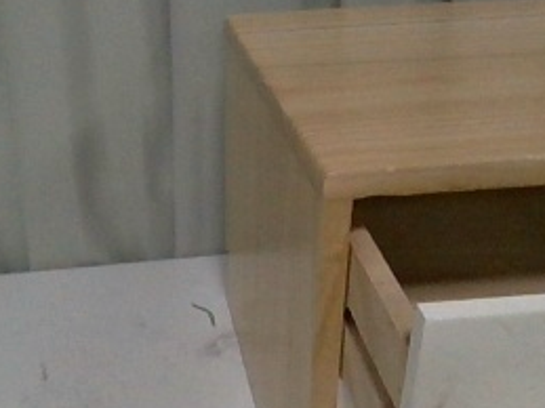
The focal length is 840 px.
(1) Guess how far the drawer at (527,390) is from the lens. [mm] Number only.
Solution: 258
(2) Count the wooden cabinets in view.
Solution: One cabinet.
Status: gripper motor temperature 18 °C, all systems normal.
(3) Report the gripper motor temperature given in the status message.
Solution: The gripper motor temperature is 18 °C.
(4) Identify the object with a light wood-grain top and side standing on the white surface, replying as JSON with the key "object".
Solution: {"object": "wooden drawer cabinet"}
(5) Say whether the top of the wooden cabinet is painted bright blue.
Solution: No, it isn't blue.
